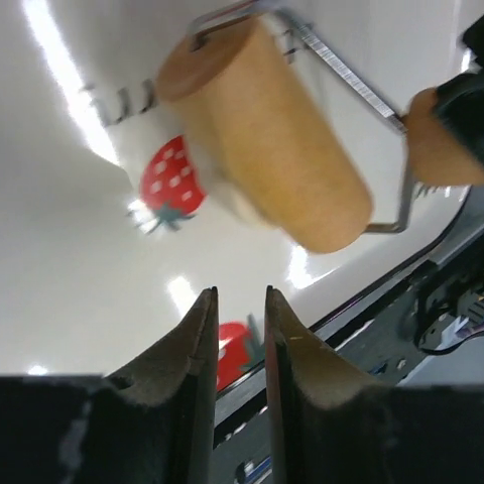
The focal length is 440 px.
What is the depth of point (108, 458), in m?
0.04
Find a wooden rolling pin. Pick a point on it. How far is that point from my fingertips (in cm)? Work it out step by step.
Where the fingertips would meet: at (242, 298), depth ≈ 14.9 cm
Wooden rolling pin: at (227, 85), depth ≈ 12.3 cm
Ahead = object depth − fingertip depth = 12.3 − 14.9 = -2.6 cm
Right of the fingertips ≈ -0.4 cm
Down from the fingertips ≈ -6.3 cm
Total distance = √(ahead² + right² + down²) = √((-2.6)² + (-0.4)² + (-6.3)²) = 6.8 cm
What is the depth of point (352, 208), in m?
0.17
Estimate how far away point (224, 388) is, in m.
0.26
